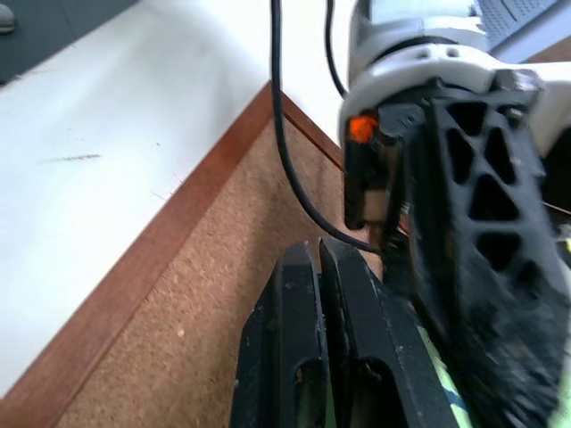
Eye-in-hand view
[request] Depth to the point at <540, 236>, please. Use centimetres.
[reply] Around 7.1 centimetres
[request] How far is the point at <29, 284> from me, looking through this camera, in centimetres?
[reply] Around 12.0 centimetres
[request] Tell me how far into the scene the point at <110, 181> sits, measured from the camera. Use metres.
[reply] Around 0.153 metres
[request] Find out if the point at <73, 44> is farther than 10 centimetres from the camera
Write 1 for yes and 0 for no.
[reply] 1
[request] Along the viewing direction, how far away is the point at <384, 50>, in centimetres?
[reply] Around 12.4 centimetres
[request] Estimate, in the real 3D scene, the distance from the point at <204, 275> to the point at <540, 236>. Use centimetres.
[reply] Around 12.1 centimetres
